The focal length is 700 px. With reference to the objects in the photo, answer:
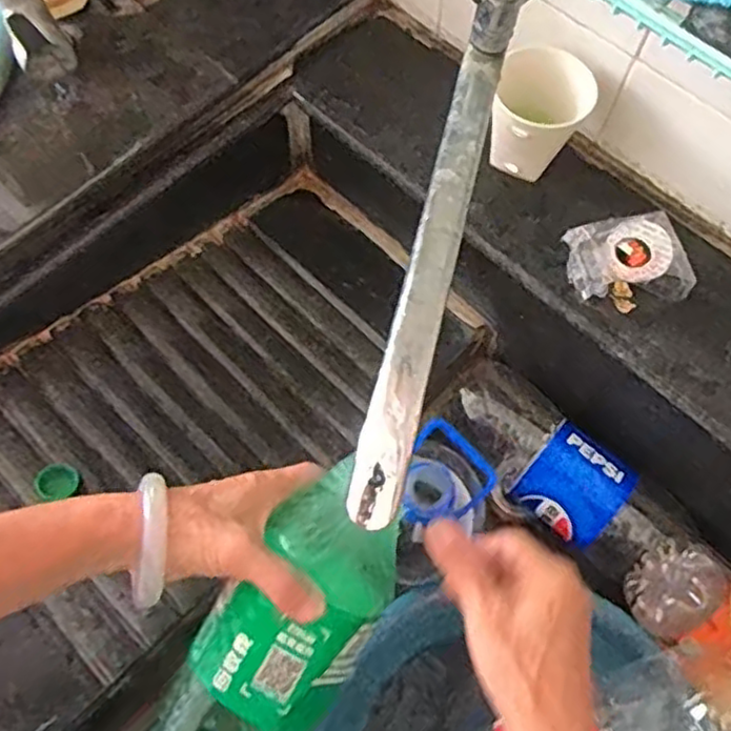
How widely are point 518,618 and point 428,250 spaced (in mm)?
200

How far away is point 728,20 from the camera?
1.206 feet

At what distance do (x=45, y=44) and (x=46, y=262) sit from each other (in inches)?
7.07

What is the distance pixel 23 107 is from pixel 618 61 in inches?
20.52

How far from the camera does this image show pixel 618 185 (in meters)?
0.63

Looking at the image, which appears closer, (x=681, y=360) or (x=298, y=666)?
(x=298, y=666)

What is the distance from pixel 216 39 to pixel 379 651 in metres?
0.57

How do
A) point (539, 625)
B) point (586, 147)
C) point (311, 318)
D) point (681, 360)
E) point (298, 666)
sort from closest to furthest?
1. point (539, 625)
2. point (298, 666)
3. point (681, 360)
4. point (586, 147)
5. point (311, 318)

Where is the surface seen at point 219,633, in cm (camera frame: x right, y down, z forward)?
(-8.0, 14.7, 41.6)

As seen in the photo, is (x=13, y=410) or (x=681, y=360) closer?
(x=681, y=360)

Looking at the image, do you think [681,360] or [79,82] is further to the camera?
[79,82]

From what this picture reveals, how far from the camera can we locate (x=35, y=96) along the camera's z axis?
0.62 metres

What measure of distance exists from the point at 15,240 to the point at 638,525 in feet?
2.05

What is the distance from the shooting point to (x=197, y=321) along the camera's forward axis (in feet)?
2.30

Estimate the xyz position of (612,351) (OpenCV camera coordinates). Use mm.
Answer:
(207, -12, 575)

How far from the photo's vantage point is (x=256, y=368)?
2.268 ft

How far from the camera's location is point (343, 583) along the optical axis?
1.308 feet

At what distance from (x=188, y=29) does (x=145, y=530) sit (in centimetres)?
49.2

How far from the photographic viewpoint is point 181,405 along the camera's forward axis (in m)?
0.67

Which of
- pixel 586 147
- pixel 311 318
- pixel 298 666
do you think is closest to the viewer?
pixel 298 666

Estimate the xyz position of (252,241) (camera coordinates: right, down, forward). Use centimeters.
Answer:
(-12.4, -13.9, 77.1)

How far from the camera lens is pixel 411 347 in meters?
0.38

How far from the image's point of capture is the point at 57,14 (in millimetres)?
646
